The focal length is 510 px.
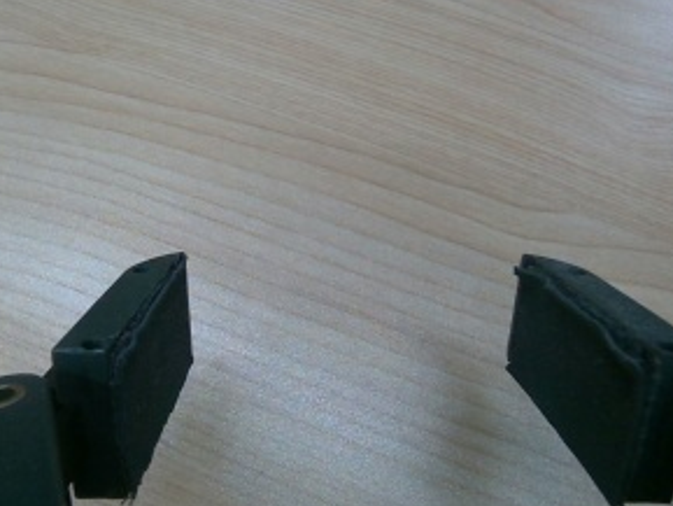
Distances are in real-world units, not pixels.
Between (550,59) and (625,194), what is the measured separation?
0.187ft

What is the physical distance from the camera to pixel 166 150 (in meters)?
0.148

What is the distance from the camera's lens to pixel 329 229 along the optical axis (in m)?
0.138

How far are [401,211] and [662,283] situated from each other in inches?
2.78

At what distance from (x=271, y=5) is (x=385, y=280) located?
4.56 inches

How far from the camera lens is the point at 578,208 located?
147 mm

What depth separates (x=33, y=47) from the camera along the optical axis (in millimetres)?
165

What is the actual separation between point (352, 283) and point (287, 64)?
0.083 m

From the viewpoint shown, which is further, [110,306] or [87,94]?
[87,94]

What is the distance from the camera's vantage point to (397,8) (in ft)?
0.612

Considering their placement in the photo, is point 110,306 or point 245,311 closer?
point 110,306

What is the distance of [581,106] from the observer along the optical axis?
0.550 feet

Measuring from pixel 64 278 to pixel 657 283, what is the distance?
0.508 feet

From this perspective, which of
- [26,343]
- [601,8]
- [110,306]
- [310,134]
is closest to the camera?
[110,306]

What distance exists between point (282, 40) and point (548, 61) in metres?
0.091

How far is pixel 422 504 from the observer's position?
0.351ft

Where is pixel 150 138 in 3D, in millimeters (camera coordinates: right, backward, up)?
(-56, -150, 34)

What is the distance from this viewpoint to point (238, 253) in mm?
133

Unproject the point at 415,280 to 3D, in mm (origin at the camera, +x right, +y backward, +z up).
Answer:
(20, -133, -7)

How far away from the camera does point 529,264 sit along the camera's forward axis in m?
0.094

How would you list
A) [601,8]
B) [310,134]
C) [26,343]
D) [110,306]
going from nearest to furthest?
[110,306] → [26,343] → [310,134] → [601,8]

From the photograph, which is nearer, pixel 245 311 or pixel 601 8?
pixel 245 311

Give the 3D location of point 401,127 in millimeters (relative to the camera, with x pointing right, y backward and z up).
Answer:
(20, -158, 39)
